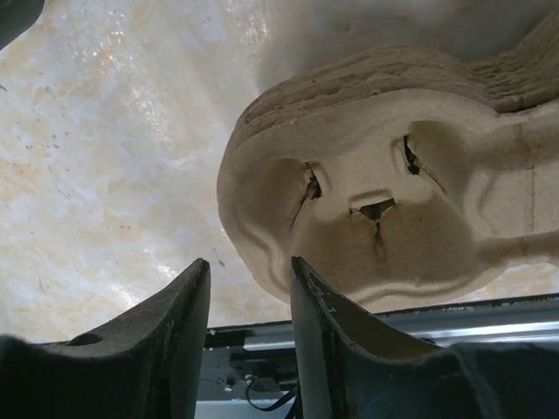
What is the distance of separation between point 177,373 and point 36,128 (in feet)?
0.693

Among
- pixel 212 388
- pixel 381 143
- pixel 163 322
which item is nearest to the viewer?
pixel 163 322

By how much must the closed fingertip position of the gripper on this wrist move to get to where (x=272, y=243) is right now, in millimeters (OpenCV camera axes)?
(9, -7, 10)

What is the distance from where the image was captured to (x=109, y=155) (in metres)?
0.234

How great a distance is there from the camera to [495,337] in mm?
315

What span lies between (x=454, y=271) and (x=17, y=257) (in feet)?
1.138

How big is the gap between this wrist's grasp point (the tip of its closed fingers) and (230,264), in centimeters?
15.1

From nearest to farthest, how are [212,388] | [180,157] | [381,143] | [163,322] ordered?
[163,322] → [381,143] → [180,157] → [212,388]

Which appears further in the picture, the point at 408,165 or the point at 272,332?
the point at 272,332

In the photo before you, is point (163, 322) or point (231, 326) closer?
point (163, 322)

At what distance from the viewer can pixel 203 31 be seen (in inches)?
7.01

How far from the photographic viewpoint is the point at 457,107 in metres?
0.110

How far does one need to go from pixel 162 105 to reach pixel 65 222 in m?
0.144

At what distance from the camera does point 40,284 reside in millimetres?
349

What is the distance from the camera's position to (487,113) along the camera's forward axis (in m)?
0.109

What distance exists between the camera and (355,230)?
0.188 m

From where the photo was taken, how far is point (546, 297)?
0.291 m

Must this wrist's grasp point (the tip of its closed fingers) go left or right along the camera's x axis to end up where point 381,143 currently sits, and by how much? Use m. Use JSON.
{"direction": "right", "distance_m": 0.055}

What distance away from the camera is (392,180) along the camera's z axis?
17.7 cm

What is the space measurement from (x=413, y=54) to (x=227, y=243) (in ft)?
0.618

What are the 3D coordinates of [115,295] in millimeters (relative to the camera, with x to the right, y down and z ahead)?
(-154, 81, 346)

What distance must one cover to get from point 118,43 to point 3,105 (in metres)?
0.094

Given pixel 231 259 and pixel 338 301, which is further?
pixel 231 259

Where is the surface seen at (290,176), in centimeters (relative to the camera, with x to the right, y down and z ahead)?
(0.5, -1.4, 16.6)

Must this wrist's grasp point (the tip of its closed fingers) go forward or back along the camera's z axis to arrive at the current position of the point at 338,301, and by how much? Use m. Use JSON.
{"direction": "back", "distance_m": 0.049}

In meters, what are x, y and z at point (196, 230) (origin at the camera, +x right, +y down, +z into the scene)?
(-0.060, 0.015, 0.272)

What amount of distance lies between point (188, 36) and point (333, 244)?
4.85 inches
